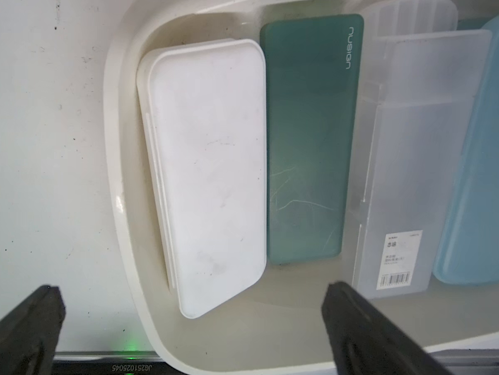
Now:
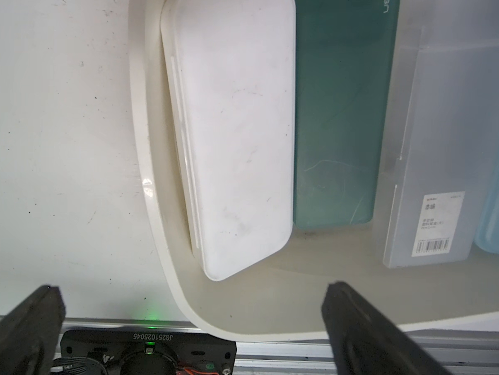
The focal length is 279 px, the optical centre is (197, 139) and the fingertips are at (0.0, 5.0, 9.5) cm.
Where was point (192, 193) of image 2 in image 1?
[167, 239]
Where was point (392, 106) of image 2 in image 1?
[356, 151]
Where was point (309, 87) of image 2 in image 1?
[280, 133]
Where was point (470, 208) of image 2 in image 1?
[428, 245]
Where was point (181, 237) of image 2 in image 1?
[158, 276]
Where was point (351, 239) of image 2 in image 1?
[322, 270]
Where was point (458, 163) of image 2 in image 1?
[416, 205]
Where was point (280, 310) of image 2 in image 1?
[256, 344]
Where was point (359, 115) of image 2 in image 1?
[326, 159]
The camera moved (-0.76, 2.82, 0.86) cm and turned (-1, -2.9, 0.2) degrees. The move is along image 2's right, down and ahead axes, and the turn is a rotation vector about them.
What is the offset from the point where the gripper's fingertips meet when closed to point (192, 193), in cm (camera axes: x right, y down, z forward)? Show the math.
In image 1: (167, 239)
Lens distortion: small, but non-square pixels can throw off triangulation
Depth by eye ~ 20.3 cm
Right of the camera ~ -0.4 cm
Down from the camera ~ 3.7 cm
From the fingertips = (right, down, depth) - fingertips = (-0.4, 3.7, 20.3) - (0.0, 5.0, 9.5) = (-0.4, -1.3, 10.8) cm
Between the fingers? no
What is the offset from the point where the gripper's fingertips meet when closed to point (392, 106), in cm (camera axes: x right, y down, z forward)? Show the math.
In image 1: (356, 151)
Lens distortion: small, but non-square pixels can throw off triangulation
Depth by eye ~ 21.3 cm
Right of the camera ~ 15.0 cm
Down from the camera ~ -2.3 cm
From the fingertips = (right, down, depth) - fingertips = (15.0, -2.3, 21.3) - (0.0, 5.0, 9.5) = (15.0, -7.3, 11.8) cm
Between the fingers? no
